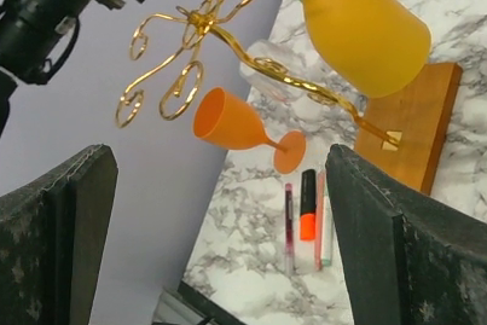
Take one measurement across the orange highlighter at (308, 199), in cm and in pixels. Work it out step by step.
Real size ≈ 10.5 cm
Edges: (308, 169), (308, 241)
Size in pixels = 241 - 169 = 72 px
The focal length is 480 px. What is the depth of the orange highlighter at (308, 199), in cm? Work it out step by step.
Distance = focal length · real size / size in pixels = 480 · 10.5 / 72 = 70.0 cm
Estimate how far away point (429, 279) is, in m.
0.069
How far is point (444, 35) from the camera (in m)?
0.623
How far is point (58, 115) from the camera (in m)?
0.816
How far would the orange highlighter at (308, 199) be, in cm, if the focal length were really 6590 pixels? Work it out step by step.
Distance = focal length · real size / size in pixels = 6590 · 10.5 / 72 = 961.0 cm
